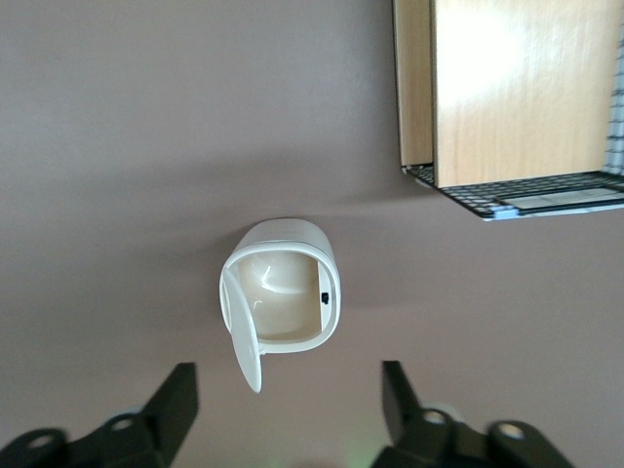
Say the depth of pixel column 138, row 398.
=> The depth is 618 mm.
If I'm looking through this camera, how far away is pixel column 484, row 423?
=> Approximately 641 mm.
Could you estimate how far the trash can located at column 283, row 292 is from the camera?
=> It's 545 mm away.
Let me know the depth of pixel column 496, row 144.
=> It's about 341 mm away.
